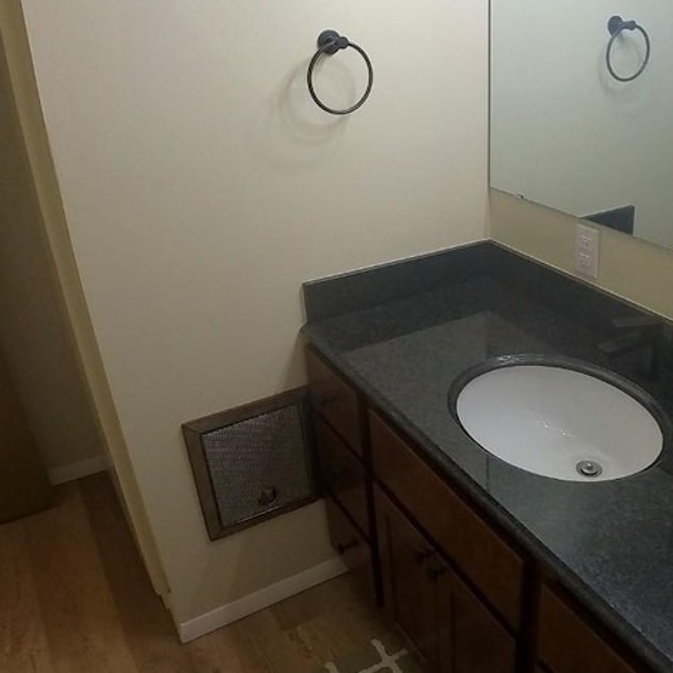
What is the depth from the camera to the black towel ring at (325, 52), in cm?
146.4
